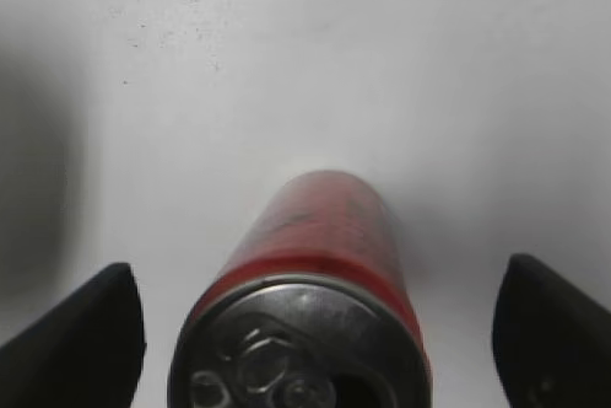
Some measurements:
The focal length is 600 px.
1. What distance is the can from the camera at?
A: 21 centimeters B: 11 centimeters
B
